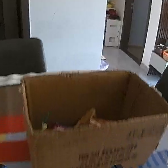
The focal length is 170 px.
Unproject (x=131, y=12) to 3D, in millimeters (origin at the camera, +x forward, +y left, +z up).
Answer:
(3319, -1009, 1507)

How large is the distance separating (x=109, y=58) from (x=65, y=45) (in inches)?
69.08

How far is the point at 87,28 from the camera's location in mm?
1388

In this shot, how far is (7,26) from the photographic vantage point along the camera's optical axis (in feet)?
4.594

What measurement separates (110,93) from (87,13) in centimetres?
111.3

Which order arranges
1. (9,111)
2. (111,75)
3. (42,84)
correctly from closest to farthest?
(42,84)
(111,75)
(9,111)

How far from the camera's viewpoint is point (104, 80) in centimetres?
35.8

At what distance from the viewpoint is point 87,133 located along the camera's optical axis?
0.212m

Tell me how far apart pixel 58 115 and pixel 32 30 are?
3.574ft

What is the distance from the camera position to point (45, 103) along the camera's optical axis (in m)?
0.341

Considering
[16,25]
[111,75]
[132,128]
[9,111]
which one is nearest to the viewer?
[132,128]

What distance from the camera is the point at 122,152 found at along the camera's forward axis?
0.872 feet

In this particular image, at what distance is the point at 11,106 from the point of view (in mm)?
470

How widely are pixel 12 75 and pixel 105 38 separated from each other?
321.0cm

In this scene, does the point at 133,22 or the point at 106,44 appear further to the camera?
the point at 106,44

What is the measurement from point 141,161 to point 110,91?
0.162 m

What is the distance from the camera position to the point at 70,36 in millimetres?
1386

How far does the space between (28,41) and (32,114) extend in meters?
0.490

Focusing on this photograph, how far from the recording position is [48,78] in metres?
0.317

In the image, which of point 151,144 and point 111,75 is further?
point 111,75

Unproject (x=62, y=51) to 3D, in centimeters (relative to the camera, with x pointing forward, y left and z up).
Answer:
(143.3, 17.0, 27.0)

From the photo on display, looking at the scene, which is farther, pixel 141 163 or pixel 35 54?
pixel 35 54

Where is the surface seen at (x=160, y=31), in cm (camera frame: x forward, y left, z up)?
(235.1, -114.6, 82.7)
